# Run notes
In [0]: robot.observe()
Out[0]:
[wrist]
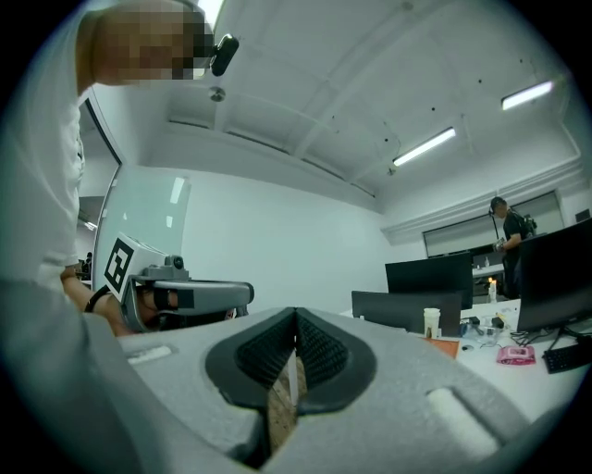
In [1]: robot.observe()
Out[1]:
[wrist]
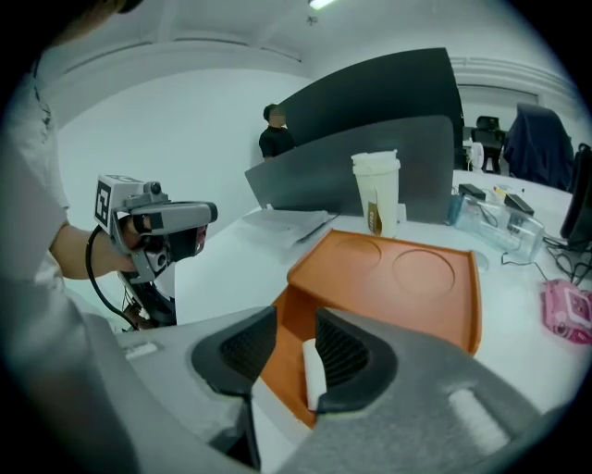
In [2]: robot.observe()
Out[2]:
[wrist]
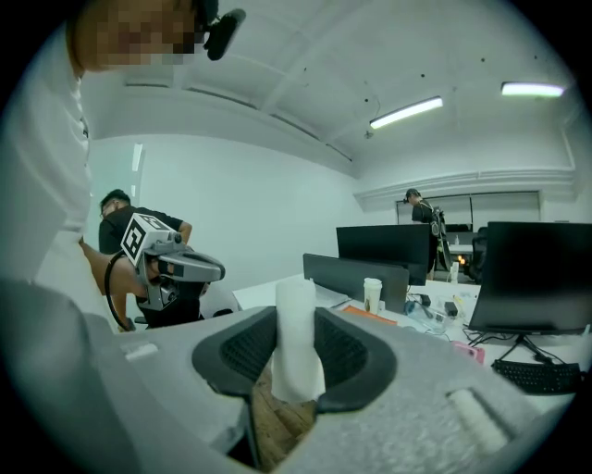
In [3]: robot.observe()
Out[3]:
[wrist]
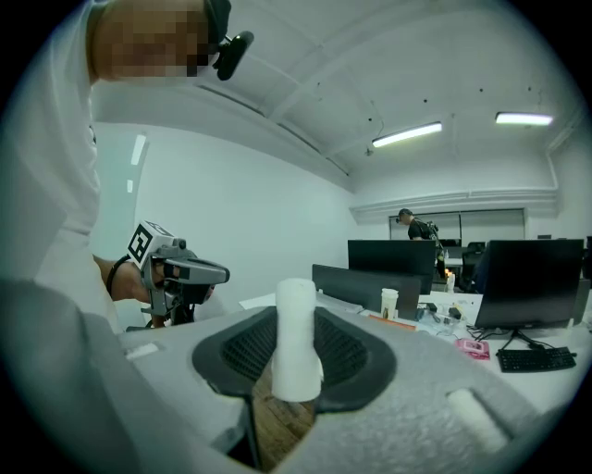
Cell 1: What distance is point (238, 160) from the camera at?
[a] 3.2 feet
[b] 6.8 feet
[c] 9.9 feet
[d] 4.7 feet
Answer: [d] 4.7 feet
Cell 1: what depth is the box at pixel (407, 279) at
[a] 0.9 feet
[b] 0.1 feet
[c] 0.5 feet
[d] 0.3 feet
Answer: [c] 0.5 feet
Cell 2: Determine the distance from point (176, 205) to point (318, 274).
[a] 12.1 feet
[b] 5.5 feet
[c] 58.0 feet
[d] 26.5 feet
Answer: [b] 5.5 feet
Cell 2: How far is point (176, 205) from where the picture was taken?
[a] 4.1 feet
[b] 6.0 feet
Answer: [a] 4.1 feet
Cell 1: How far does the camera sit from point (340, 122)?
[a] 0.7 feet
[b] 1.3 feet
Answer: [b] 1.3 feet
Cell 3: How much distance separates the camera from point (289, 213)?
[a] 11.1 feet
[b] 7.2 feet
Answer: [b] 7.2 feet
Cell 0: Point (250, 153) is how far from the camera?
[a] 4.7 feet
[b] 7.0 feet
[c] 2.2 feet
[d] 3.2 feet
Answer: [b] 7.0 feet
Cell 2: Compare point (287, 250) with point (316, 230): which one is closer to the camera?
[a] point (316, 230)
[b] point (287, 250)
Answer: [b] point (287, 250)
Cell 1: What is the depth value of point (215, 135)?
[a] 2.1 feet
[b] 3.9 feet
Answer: [b] 3.9 feet
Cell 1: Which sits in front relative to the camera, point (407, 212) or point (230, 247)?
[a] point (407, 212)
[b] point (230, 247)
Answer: [a] point (407, 212)
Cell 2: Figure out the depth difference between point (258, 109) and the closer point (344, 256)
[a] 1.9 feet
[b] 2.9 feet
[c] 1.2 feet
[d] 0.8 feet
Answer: [b] 2.9 feet
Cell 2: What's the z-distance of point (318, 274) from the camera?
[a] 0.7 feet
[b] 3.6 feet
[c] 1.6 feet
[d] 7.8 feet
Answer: [b] 3.6 feet
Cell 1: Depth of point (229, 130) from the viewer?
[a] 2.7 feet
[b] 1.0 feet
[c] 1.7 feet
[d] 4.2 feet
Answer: [d] 4.2 feet
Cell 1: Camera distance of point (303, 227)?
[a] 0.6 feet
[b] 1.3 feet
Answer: [b] 1.3 feet
